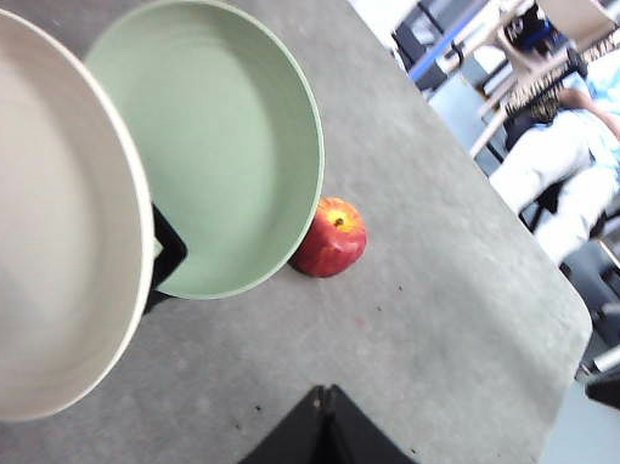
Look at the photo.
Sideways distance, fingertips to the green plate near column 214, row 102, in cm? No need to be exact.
Left: 8 cm
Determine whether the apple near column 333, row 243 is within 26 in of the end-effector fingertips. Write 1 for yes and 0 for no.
1
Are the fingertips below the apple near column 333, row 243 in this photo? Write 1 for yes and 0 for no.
1
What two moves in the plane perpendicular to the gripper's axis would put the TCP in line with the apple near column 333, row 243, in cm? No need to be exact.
Right: 1 cm / down: 6 cm
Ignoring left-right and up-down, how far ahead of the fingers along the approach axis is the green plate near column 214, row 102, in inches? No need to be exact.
11 in
